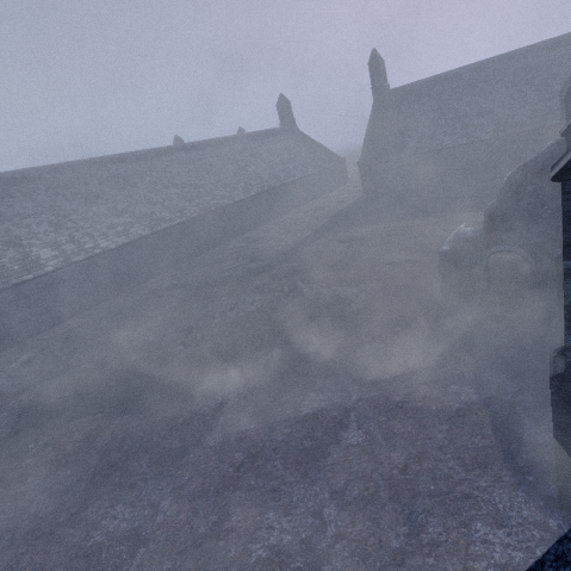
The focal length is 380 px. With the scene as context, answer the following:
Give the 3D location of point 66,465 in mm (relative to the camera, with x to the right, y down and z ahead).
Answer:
(-5364, 4409, 9589)

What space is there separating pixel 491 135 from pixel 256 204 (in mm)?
20955

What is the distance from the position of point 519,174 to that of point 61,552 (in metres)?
13.8

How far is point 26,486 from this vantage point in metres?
9.23

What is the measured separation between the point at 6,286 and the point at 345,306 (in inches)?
702

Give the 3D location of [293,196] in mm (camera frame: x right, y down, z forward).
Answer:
(995, -9863, 41841)

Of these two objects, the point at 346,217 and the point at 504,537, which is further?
the point at 346,217

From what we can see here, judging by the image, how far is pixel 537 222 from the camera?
10.7m

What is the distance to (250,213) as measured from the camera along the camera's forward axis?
36065mm

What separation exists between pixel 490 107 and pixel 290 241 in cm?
2104

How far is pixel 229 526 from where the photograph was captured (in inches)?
264

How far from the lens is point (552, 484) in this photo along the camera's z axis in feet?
18.9

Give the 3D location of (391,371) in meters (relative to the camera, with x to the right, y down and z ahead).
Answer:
(2.71, 2.17, 9.58)

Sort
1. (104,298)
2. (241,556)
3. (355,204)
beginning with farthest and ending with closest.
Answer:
(355,204) → (104,298) → (241,556)

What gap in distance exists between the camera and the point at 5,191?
81.7ft

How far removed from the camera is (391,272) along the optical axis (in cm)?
1604

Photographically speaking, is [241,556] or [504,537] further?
[241,556]

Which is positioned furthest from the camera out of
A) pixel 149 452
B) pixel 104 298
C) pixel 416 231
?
pixel 104 298

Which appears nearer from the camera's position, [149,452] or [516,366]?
[516,366]

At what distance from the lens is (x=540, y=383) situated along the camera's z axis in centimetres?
781

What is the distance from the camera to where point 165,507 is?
295 inches

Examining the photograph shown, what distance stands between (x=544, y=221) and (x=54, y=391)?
16802 mm

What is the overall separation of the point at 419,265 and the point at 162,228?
755 inches
